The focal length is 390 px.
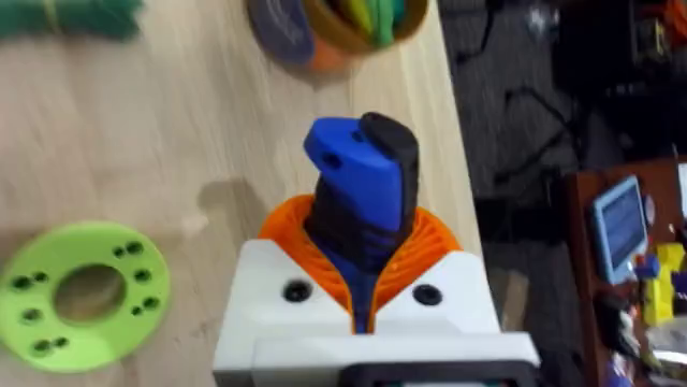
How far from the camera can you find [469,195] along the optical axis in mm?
514

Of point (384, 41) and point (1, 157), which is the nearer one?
point (1, 157)

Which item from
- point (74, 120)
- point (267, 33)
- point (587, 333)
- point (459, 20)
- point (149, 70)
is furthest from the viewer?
point (459, 20)

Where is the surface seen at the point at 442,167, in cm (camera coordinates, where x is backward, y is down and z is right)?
(-48.6, -2.6, 11.7)

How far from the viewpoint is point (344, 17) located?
0.996ft

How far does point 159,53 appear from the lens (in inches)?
11.56

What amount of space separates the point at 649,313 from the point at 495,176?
1052 mm

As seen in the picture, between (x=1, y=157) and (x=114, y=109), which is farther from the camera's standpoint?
(x=114, y=109)

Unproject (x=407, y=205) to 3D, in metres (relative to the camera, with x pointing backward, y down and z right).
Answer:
(-0.158, 0.007, 0.024)

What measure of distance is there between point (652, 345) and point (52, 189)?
62.11 inches

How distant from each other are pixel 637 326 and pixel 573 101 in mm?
2077

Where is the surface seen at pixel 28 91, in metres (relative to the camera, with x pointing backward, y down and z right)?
(-0.244, -0.060, -0.199)

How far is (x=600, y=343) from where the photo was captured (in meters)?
1.059

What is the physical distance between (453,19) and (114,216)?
2.122 metres

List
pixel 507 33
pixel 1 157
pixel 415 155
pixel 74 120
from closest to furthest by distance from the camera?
pixel 415 155 < pixel 1 157 < pixel 74 120 < pixel 507 33

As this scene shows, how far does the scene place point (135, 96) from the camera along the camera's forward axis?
281mm

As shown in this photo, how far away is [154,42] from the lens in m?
0.292

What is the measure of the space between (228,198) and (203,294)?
0.075 meters

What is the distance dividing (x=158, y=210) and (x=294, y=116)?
143mm

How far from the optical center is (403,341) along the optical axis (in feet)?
0.374

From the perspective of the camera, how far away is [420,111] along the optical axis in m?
0.468

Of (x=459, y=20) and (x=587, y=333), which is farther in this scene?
(x=459, y=20)

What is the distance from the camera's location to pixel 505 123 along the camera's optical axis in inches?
89.66
